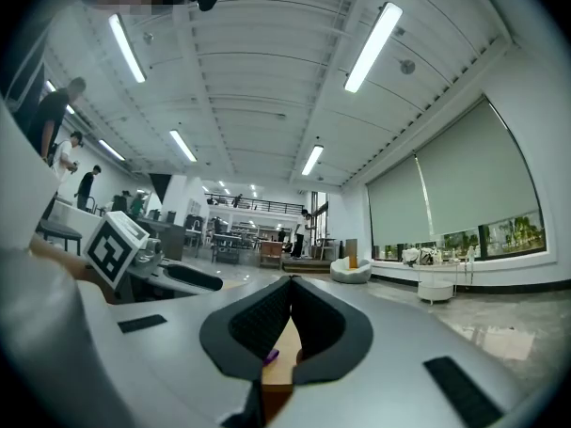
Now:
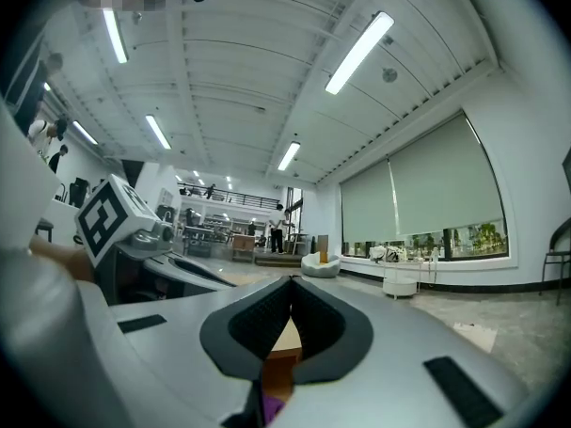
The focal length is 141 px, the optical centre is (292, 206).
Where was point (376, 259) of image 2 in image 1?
[410, 262]
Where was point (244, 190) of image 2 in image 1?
[268, 197]
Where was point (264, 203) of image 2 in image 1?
[289, 209]
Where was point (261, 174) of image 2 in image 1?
[285, 180]
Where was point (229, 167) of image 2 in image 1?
[253, 176]
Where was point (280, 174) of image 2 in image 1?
[304, 179]
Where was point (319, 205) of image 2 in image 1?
[346, 208]
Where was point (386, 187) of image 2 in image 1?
[415, 185]
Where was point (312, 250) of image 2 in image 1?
[341, 255]
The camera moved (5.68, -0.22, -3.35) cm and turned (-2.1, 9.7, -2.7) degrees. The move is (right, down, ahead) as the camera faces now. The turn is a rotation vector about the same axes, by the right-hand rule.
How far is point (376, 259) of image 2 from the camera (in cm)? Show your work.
Same point in image 1: (410, 262)
Lens distortion: too large to triangulate
Depth ≈ 230.9 cm
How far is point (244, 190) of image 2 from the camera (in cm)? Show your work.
Same point in image 1: (268, 197)
Lens distortion: small
With the camera's turn undone = (268, 197) rotated by (2.1, -9.7, 2.7) degrees = (243, 190)
Disparity in x = 243 - 244 = -1 px, too small to triangulate
Depth ≈ 540.4 cm
